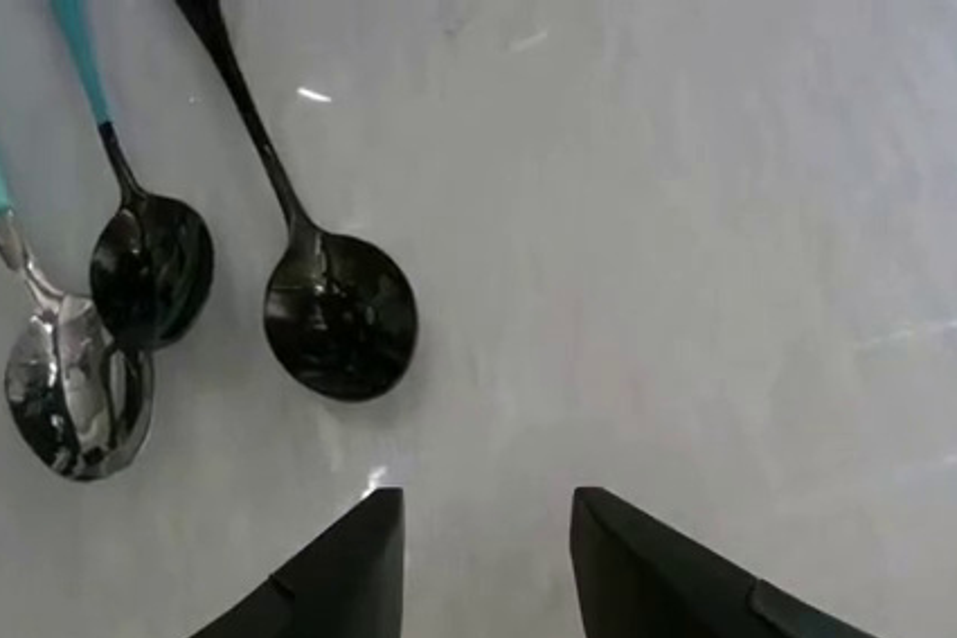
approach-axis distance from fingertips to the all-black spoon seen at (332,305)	77 mm
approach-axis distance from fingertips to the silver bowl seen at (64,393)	67 mm
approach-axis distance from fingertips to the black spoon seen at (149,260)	88 mm
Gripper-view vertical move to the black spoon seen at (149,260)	Up
